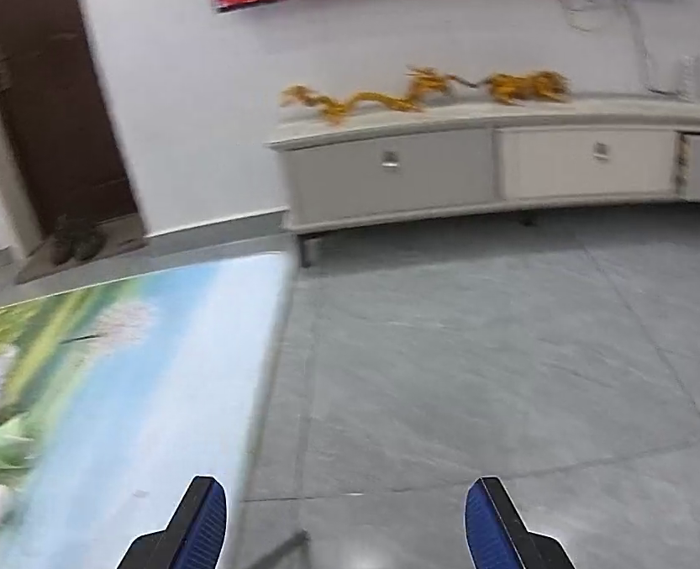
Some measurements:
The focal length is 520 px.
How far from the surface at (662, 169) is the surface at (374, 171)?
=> 0.92m.
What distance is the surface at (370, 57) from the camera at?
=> 1.56m.
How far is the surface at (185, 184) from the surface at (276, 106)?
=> 0.45m.
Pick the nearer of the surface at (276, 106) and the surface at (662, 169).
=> The surface at (662, 169).
